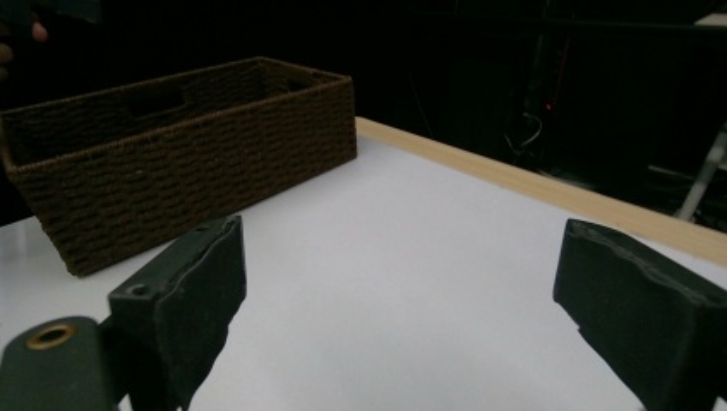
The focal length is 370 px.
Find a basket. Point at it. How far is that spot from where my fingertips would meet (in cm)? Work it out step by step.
Where the fingertips would meet: at (392, 227), depth ≈ 11.2 cm
Basket: at (187, 161), depth ≈ 40.2 cm
Ahead = object depth − fingertip depth = 40.2 − 11.2 = 29.0 cm
Right of the fingertips ≈ -19.8 cm
Down from the fingertips ≈ -5.4 cm
Distance = √(ahead² + right² + down²) = √(29.0² + (-19.8)² + (-5.4)²) = 35.5 cm
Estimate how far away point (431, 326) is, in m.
0.30
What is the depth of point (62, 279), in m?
0.39
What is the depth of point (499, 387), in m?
0.26
